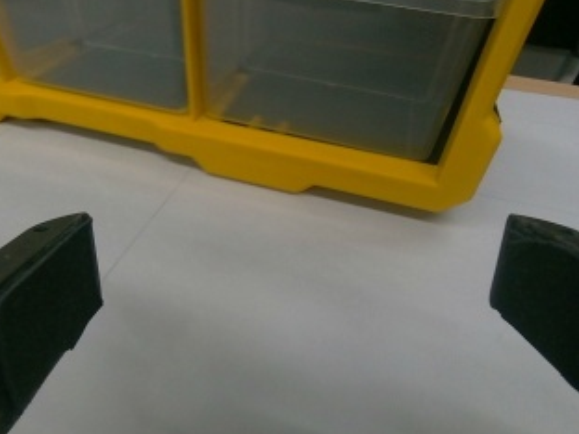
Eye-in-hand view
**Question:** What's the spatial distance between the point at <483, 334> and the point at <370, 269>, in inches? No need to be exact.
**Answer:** ~2 inches

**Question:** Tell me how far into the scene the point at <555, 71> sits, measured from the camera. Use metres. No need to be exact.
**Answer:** ~1.33 metres

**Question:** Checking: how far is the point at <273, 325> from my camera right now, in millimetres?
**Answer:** ~147 millimetres

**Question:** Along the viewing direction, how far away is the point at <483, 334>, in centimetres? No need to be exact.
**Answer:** ~15 centimetres

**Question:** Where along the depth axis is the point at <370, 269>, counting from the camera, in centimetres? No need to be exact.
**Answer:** ~17 centimetres

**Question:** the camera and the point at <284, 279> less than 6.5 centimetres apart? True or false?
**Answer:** false

